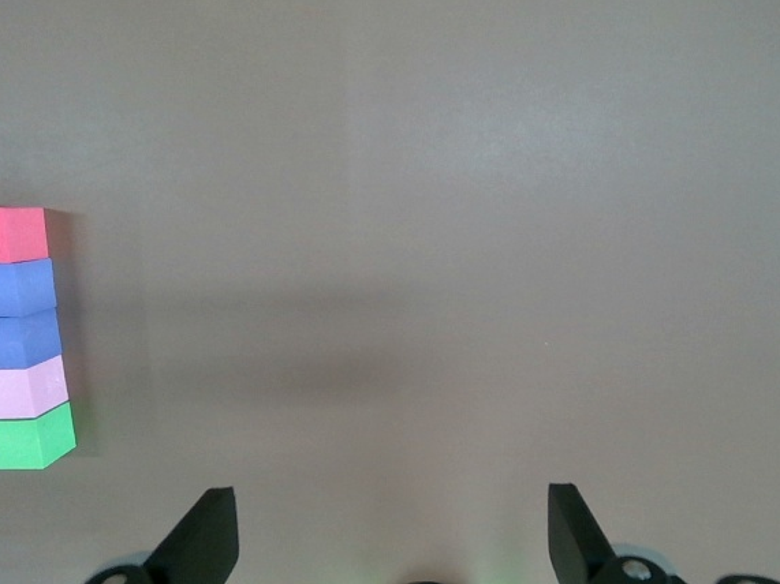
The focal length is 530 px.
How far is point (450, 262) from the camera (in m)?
0.63
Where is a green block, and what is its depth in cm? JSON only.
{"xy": [25, 442], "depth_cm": 61.0}
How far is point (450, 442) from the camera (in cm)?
67.6
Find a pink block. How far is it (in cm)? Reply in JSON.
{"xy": [19, 392], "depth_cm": 59.7}
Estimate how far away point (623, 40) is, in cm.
58.6
